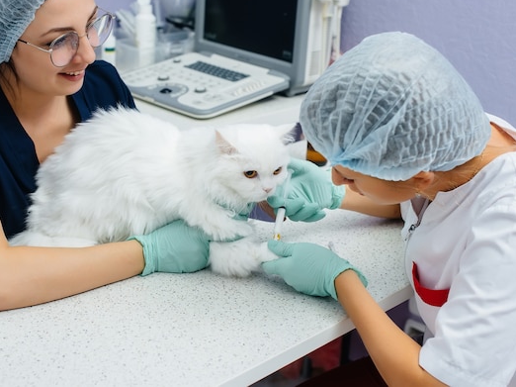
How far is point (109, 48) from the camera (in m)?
2.115
